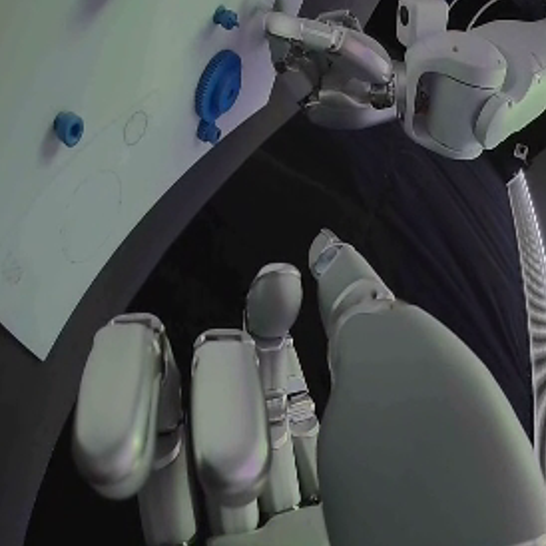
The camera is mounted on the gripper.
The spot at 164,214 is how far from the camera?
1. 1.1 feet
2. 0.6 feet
1
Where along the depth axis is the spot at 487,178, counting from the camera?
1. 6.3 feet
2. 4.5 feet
1
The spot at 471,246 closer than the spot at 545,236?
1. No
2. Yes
2
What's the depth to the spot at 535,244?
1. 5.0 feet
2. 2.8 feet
1
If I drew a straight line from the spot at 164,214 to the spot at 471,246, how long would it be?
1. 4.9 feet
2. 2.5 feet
1
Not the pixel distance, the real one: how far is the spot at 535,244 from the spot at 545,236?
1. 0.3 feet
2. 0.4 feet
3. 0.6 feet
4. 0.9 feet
2
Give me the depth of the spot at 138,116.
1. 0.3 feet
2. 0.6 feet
2
